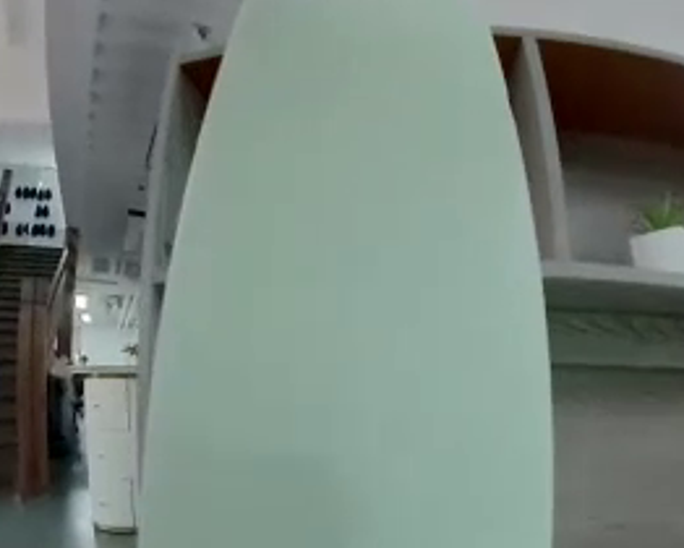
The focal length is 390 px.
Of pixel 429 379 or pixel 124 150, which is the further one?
pixel 124 150

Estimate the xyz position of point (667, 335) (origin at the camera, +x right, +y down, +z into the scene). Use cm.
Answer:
(33.6, 4.1, 34.3)

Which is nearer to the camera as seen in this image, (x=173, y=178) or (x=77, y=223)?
(x=173, y=178)

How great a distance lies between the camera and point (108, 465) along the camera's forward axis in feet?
4.61

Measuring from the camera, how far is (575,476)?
1.081ft

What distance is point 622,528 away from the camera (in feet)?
1.00

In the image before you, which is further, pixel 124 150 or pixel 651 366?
pixel 124 150

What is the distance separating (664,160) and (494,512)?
1.760 ft

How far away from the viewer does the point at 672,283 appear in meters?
0.25

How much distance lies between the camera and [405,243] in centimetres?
7.6

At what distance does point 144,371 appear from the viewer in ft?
0.93

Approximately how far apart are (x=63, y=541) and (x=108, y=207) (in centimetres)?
344.4

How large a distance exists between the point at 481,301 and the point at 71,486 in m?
2.90

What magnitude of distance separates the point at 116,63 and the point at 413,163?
288.1 centimetres

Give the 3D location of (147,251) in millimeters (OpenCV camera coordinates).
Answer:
(-156, -24, 309)

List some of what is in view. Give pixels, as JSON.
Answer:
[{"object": "box", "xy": [338, 395]}]

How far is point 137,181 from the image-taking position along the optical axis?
11.587ft

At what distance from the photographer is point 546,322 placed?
1.188ft
